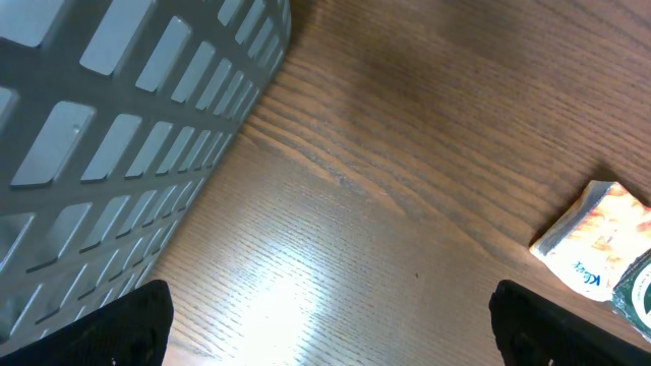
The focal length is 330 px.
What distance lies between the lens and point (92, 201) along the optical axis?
136 mm

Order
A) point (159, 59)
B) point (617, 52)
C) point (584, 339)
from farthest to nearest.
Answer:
point (617, 52) → point (159, 59) → point (584, 339)

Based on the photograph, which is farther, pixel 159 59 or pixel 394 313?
pixel 394 313

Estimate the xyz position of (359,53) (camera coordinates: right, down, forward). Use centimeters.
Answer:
(2.5, -10.7, 27.1)

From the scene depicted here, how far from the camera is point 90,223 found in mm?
144

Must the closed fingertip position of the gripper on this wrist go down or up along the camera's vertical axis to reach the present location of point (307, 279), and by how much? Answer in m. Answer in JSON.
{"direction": "down", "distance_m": 0.047}

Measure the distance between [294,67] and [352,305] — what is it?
0.205m

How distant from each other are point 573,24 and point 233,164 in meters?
0.295

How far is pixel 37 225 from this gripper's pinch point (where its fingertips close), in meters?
0.103

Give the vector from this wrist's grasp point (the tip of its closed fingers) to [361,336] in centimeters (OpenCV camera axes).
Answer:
(2.9, 9.4, 18.1)

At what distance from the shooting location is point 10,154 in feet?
0.286

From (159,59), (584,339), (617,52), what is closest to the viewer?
(584,339)

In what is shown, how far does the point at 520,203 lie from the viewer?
26.2 cm

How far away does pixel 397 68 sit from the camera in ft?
0.880

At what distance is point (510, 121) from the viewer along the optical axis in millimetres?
262

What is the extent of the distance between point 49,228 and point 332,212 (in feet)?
0.620

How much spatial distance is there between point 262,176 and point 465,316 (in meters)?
0.203

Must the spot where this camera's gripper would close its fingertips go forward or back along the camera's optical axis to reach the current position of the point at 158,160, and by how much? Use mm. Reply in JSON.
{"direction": "forward", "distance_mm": 75}

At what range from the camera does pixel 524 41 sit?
259 mm

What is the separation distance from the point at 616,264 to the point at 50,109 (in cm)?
32.6

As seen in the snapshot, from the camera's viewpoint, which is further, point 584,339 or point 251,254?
point 251,254

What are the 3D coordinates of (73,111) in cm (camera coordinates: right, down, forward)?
(-7.7, -2.2, 9.9)

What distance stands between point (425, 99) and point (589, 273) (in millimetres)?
174

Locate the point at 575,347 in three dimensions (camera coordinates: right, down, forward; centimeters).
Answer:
(4.7, 3.1, 6.2)

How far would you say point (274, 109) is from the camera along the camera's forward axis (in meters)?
0.278

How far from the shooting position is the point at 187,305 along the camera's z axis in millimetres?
290
